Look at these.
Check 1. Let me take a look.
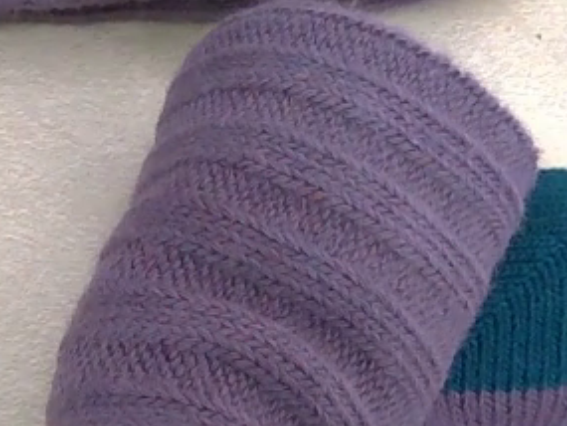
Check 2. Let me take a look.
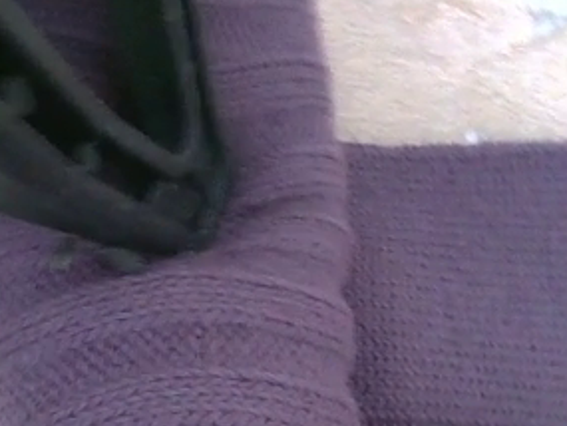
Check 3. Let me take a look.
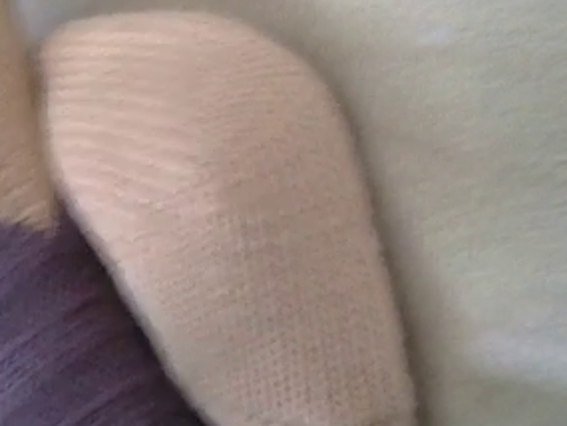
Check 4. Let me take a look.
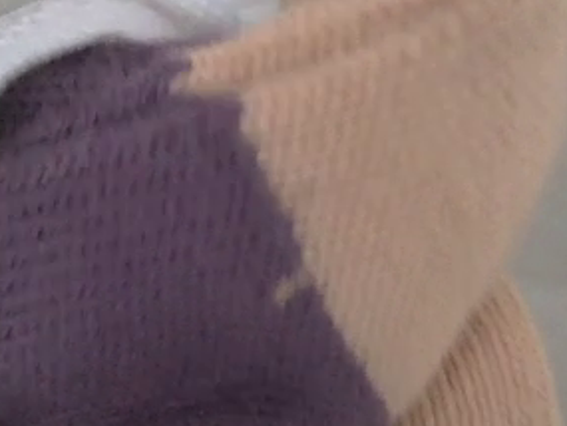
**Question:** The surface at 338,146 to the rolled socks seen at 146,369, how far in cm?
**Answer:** 2.9 cm.

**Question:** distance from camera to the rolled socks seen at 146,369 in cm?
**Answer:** 7.5 cm.

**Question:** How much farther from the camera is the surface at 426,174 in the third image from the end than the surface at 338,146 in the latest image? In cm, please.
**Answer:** 6.0 cm.

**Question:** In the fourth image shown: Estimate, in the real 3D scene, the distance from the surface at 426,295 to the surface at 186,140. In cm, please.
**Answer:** 3.2 cm.

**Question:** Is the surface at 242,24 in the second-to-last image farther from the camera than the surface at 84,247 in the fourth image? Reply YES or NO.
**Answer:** YES.

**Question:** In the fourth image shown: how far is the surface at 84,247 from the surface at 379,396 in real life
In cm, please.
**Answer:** 3.5 cm.

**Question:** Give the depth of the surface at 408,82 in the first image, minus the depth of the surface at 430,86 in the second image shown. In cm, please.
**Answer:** -5.1 cm.

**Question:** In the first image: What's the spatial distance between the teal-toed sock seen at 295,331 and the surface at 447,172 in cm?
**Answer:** 2.7 cm.

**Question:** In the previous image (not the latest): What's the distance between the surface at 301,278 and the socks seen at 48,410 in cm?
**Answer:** 3.3 cm.

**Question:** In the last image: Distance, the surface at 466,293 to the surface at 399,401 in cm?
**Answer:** 1.4 cm.

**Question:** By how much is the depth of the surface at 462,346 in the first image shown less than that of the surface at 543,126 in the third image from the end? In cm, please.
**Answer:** 3.4 cm.

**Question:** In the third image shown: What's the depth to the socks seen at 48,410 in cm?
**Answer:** 8.6 cm.

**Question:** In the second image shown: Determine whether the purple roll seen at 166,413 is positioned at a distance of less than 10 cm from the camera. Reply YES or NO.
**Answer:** YES.

